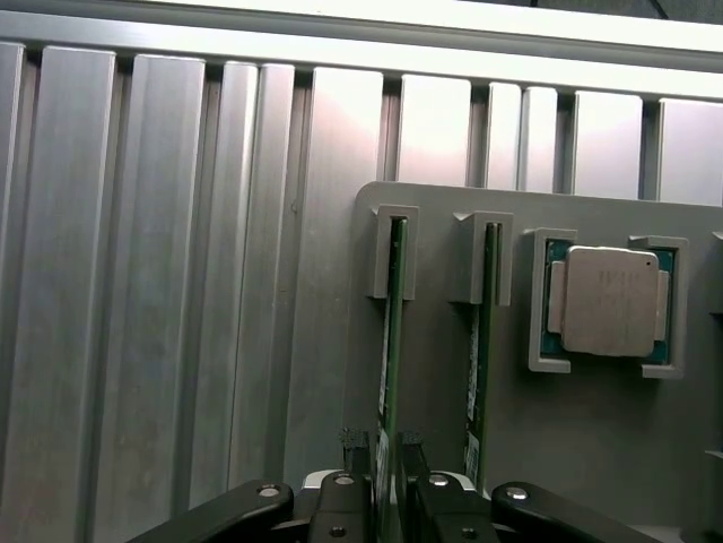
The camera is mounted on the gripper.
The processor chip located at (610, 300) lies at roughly 17.6 cm from the camera.
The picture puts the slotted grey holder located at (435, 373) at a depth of 18.8 cm.
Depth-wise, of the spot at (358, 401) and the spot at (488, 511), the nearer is the spot at (488, 511).
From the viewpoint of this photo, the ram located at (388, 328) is 17.8 cm away.
